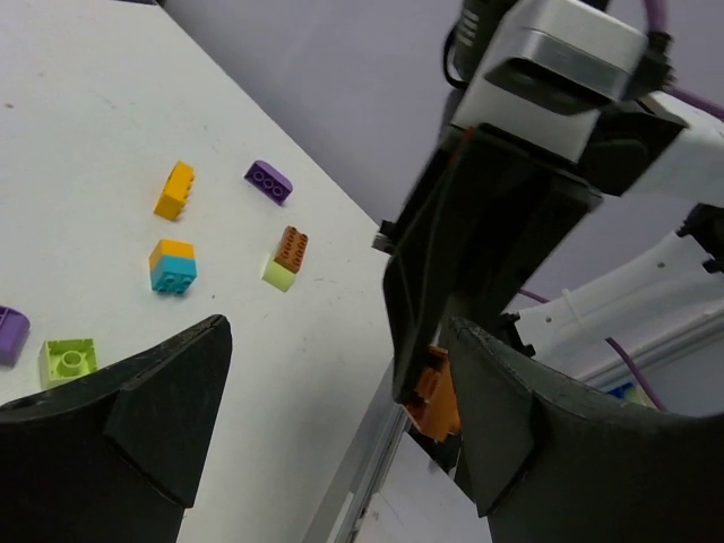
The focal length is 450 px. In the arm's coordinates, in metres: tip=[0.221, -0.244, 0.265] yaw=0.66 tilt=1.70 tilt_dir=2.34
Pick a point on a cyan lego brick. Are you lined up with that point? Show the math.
Cyan lego brick: pixel (174, 274)
Where the gripper would land if lowered straight down: (99, 537)
Error right in the image ≈ -0.032 m (measured parallel to the ground, though from here the point appears right of the landing spot)
Error up in the image ≈ 0.205 m
Image right, in the arm's axes = (cos(yaw), sin(yaw)) = (cos(0.66), sin(0.66)) = (0.790, 0.613)
Image up, in the arm's axes = (-sin(yaw), cos(yaw)) = (-0.613, 0.790)
Move = error right × image right + error up × image up = -0.032 × (0.790, 0.613) + 0.205 × (-0.613, 0.790) = (-0.151, 0.142) m
New position = tip + move = (0.221, -0.244) + (-0.151, 0.142) = (0.070, -0.102) m
Distance to move = √((-0.151)² + 0.142²) = 0.207 m
Lined up (within 0.02 m)? 0.207 ≥ 0.02, so no
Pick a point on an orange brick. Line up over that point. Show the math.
Orange brick: pixel (290, 253)
Where the gripper would land if lowered straight down: (99, 537)
Error right in the image ≈ 0.075 m
Error up in the image ≈ 0.315 m
Image right, in the arm's axes = (cos(yaw), sin(yaw)) = (cos(0.66), sin(0.66)) = (0.790, 0.613)
Image up, in the arm's axes = (-sin(yaw), cos(yaw)) = (-0.613, 0.790)
Move = error right × image right + error up × image up = 0.075 × (0.790, 0.613) + 0.315 × (-0.613, 0.790) = (-0.134, 0.295) m
New position = tip + move = (0.221, -0.244) + (-0.134, 0.295) = (0.087, 0.051) m
Distance to move = √((-0.134)² + 0.295²) = 0.324 m
Lined up before the move (within 0.02 m)? 0.324 ≥ 0.02, so no
